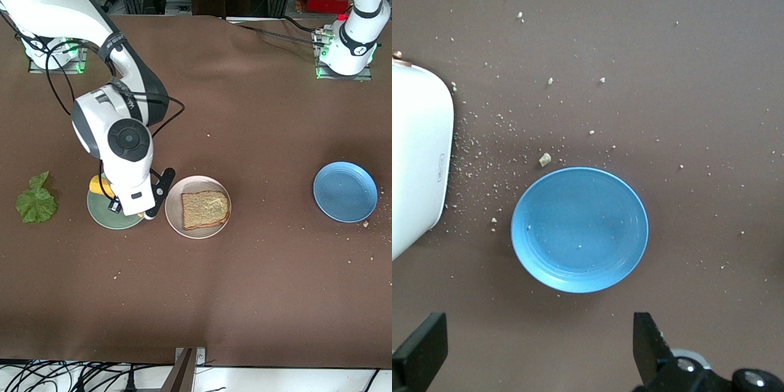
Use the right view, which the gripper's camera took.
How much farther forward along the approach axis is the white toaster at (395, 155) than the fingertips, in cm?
The white toaster at (395, 155): 14.1 cm.
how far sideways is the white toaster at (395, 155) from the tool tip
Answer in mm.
Around 146 mm left.
